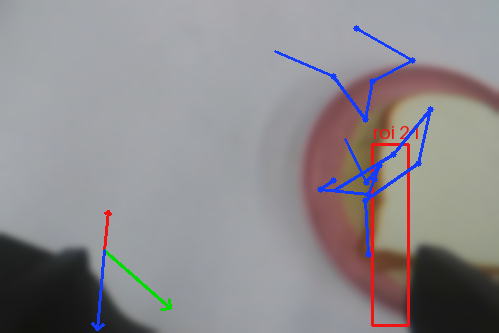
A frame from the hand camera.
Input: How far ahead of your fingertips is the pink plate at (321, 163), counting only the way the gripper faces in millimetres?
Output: 281
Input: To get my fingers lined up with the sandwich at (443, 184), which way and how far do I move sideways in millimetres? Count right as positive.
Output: 148
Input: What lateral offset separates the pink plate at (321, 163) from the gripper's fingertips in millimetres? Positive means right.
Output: 65
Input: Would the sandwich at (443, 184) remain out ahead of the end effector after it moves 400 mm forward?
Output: no
